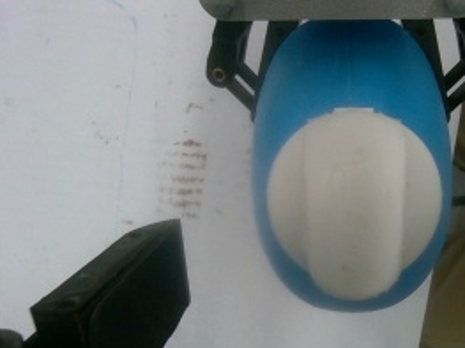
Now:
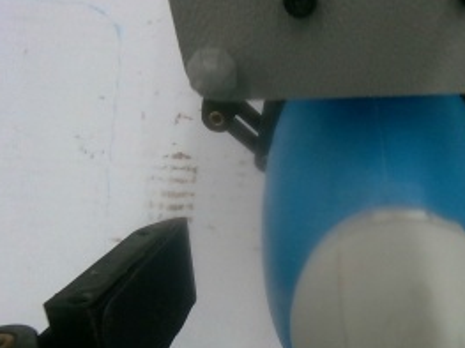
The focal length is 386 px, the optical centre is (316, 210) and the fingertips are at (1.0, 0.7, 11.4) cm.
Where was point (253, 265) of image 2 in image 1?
[257, 249]
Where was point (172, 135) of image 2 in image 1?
[183, 123]
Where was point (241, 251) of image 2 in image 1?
[246, 235]
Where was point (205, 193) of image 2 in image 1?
[214, 179]
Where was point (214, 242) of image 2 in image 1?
[221, 225]
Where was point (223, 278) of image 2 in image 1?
[228, 260]
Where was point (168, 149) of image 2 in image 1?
[179, 136]
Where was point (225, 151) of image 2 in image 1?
[232, 138]
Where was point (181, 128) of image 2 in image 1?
[192, 116]
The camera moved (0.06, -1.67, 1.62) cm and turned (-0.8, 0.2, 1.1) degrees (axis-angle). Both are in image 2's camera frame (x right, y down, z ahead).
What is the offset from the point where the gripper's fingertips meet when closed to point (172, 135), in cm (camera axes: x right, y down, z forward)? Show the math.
In image 1: (183, 123)
Lens distortion: small
Corrected for the turn = (183, 123) rotated by (0.8, -0.2, -1.1) degrees = (179, 120)
Shift in y = 120 - 135 = -15 px
Pixels from centre = 120 - 210 = -90 px
Depth = (focal length * move down - pixels from centre * move ahead) / shift = (386 * (-1.67) - (-90) * 1.62) / (-15) = (-644.62 - (-145.8)) / (-15) = -498.82 / (-15) = 33.3 cm
Right of the camera ~ -12.6 cm
Down from the camera ~ -6.6 cm
Offset = (right, down, depth) - fingertips = (-12.6, -6.6, 33.3) - (1.0, 0.7, 11.4) = (-13.6, -7.3, 21.9) cm
Between the fingers? no
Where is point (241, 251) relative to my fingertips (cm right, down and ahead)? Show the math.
In image 1: (246, 235)
Lens distortion: small
Corrected for the turn = (246, 235) rotated by (0.8, -0.2, -1.1) degrees = (245, 231)
Shift in y = 231 - 251 = -20 px
Pixels from centre = 231 - 210 = 21 px
Depth = (focal length * move down - pixels from centre * move ahead) / shift = (386 * (-1.67) - 21 * 1.62) / (-20) = (-644.62 - 34.02) / (-20) = -678.64 / (-20) = 33.9 cm
Right of the camera = (x - centre x) * depth / focal length = (241 - 316) * 33.9 / 386 = -6.6 cm
Down from the camera = (y - centre y) * depth / focal length = (251 - 210) * 33.9 / 386 = 3.6 cm
Offset = (right, down, depth) - fingertips = (-6.6, 3.6, 33.9) - (1.0, 0.7, 11.4) = (-7.6, 2.9, 22.5) cm
Between the fingers? no
